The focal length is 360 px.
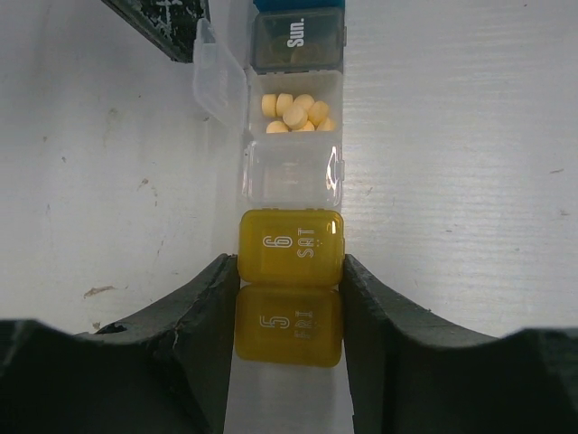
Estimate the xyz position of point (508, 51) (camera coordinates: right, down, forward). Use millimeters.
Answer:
(98, -76, 157)

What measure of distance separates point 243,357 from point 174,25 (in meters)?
0.117

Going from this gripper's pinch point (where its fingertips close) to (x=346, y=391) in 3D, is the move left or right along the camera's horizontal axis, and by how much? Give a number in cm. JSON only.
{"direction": "right", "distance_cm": 2.4}

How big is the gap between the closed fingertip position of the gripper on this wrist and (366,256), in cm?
3.4

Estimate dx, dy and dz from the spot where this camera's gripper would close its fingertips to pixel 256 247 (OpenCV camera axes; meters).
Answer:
(-0.013, -0.008, -0.012)

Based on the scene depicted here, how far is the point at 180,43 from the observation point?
0.114m

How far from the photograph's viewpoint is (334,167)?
14.0 centimetres

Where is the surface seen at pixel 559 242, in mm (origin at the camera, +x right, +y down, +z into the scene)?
(112, 9, 145)

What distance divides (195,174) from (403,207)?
0.097m

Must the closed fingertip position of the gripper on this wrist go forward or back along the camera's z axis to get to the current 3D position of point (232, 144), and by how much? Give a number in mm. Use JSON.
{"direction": "forward", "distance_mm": 20}

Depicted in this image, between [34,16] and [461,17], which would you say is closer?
[461,17]

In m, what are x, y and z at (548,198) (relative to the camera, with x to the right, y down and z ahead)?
(0.109, -0.009, 0.147)

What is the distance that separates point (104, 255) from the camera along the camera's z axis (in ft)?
0.561

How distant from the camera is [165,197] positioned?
0.170 metres

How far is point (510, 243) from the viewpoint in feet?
0.483

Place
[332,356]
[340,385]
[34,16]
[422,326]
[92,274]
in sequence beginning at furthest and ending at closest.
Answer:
[34,16]
[92,274]
[340,385]
[332,356]
[422,326]

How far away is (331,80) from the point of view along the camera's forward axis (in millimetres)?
147

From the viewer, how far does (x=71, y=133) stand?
182mm

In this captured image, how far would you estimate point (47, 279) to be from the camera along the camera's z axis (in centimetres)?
17.4

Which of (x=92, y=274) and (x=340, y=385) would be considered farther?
(x=92, y=274)

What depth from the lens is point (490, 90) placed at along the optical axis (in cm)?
15.6

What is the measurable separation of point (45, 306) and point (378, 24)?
0.211m

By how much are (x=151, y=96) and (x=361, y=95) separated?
104 mm

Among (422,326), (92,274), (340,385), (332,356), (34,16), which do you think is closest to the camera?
(422,326)

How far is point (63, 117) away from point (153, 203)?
2.80 inches

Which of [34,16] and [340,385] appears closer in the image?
[340,385]

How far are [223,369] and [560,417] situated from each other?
9.8 centimetres
